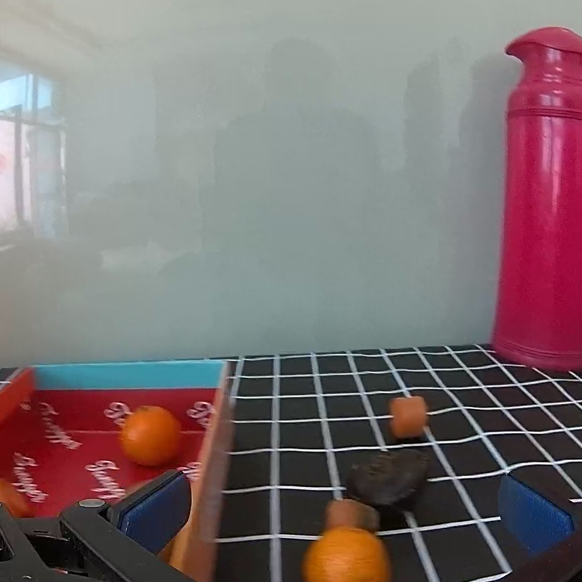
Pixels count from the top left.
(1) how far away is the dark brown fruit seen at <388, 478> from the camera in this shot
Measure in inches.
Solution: 10 inches.
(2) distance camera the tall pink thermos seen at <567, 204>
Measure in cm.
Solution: 43 centimeters.
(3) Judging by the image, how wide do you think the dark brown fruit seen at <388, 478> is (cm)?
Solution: 5 centimeters.
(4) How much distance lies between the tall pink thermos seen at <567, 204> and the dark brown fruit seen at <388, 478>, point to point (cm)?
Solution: 35 centimeters.
